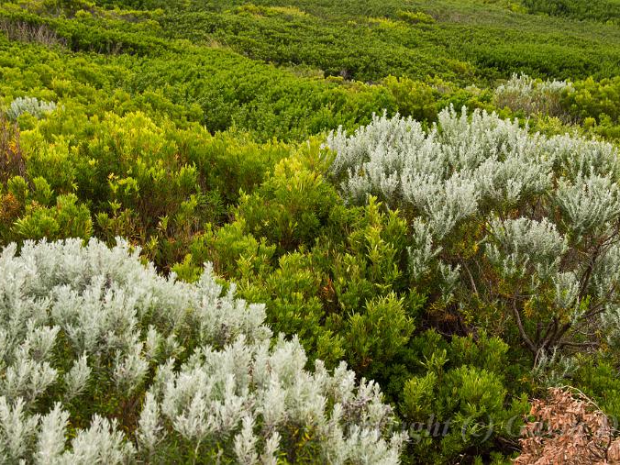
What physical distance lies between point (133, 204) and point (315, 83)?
23.1 ft

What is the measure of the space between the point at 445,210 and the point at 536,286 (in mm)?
867

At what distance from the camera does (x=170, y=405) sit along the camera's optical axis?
6.41 ft

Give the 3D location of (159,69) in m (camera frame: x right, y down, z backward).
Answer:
(-3.38, -3.67, -11.07)

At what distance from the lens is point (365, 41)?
1958 cm

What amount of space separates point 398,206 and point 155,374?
2.54 m

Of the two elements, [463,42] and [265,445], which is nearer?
[265,445]

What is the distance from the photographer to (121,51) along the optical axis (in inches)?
526

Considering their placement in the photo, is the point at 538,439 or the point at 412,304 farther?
the point at 412,304

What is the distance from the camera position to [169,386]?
1.98 metres

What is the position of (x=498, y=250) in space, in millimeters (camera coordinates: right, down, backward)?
(1467, 143, -3734)

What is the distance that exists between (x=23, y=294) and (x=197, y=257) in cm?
142

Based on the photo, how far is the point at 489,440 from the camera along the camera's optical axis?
2.97 meters

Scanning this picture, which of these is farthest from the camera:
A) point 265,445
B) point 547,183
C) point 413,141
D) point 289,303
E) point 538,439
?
point 413,141

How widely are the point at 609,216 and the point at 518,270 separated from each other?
2.86 feet

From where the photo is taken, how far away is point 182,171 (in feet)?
15.2

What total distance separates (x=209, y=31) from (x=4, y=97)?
42.7 feet

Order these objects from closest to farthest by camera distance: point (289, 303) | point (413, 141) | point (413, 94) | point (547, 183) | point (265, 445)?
point (265, 445) < point (289, 303) < point (547, 183) < point (413, 141) < point (413, 94)

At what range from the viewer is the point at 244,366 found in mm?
2273

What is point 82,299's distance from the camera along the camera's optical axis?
2.36 metres

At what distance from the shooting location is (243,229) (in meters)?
4.15

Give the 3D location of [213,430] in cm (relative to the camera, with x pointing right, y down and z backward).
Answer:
(-38, 77, -191)
